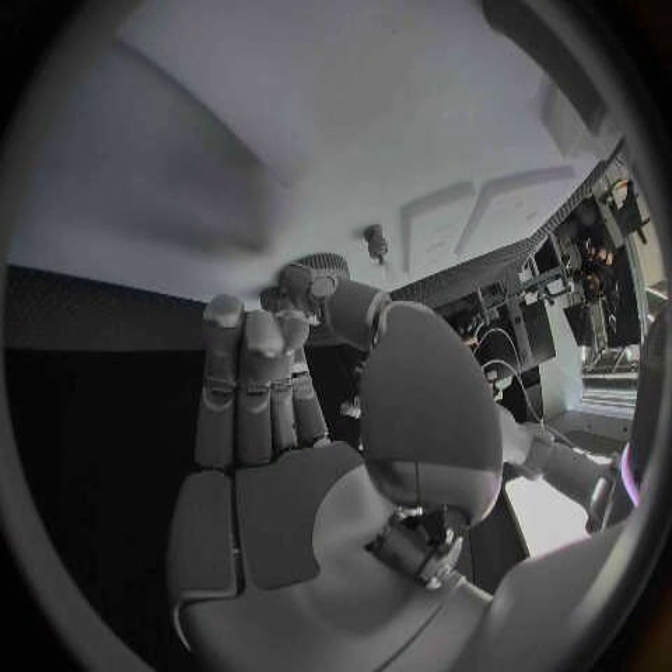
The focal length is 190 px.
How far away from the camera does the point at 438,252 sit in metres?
0.163

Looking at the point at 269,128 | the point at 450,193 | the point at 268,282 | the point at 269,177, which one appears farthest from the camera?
the point at 268,282

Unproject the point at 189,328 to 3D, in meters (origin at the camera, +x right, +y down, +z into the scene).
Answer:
(-0.163, -0.006, 0.183)

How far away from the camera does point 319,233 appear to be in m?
0.113

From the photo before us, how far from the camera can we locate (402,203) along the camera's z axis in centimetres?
10.3

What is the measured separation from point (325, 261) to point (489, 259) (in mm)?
314

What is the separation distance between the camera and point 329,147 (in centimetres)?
6.1

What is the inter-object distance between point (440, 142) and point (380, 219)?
5.6 centimetres

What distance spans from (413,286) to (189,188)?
30.5cm

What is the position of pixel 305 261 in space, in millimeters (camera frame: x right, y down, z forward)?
(-18, -43, 133)

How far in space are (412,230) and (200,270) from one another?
0.145 metres

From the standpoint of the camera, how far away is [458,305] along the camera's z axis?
1.098 metres

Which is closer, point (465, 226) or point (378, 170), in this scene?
point (378, 170)

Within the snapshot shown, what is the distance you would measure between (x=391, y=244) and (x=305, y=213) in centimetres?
8.2

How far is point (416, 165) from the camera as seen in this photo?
0.075 m

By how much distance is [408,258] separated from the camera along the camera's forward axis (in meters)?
0.165

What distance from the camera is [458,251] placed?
6.86 inches

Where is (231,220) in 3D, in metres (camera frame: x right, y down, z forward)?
(-0.049, -0.046, 0.080)

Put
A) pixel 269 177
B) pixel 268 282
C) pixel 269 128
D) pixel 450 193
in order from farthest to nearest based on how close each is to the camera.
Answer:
pixel 268 282 > pixel 450 193 > pixel 269 177 > pixel 269 128

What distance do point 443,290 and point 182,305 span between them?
0.455 meters

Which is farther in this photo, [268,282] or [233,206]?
[268,282]

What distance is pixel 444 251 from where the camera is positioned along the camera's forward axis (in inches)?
6.42

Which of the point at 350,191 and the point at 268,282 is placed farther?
the point at 268,282
